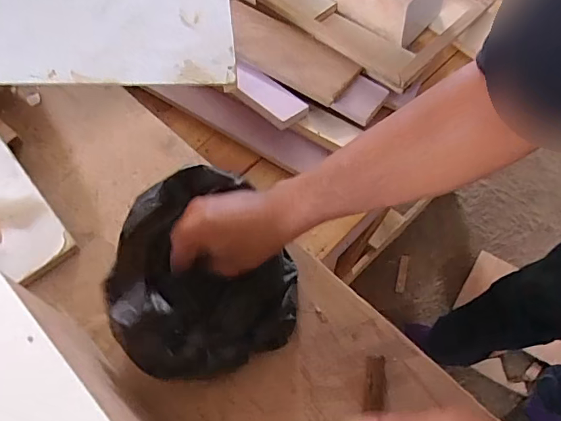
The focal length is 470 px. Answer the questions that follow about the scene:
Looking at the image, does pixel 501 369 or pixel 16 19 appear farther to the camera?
pixel 501 369

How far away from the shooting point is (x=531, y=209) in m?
1.248

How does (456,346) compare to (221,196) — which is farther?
(456,346)

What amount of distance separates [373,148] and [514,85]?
12.2 centimetres

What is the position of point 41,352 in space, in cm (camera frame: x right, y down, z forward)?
(-14.8, 8.8, 28.9)

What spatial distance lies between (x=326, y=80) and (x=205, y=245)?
1.361ft

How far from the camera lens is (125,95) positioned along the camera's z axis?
619 millimetres

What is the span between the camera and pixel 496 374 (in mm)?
1114

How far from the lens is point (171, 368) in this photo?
41.8 cm

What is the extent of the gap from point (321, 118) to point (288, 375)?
0.411 metres

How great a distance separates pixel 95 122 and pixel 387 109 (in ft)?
1.459

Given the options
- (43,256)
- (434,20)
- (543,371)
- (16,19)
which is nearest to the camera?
(43,256)

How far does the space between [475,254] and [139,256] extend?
3.268ft

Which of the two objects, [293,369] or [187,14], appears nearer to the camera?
[293,369]

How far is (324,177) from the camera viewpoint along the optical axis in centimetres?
41.7

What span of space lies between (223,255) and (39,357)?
182 millimetres

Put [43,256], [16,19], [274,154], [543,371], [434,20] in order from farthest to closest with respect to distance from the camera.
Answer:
[543,371] → [434,20] → [274,154] → [16,19] → [43,256]

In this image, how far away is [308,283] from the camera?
51.3cm

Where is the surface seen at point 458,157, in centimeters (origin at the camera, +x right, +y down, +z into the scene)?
(15.3, -4.6, 40.3)

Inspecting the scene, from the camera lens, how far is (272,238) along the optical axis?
432 mm

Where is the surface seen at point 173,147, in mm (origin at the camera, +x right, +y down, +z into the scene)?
(-134, -80, 587)

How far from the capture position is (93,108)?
0.616 metres

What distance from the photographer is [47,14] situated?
609 millimetres
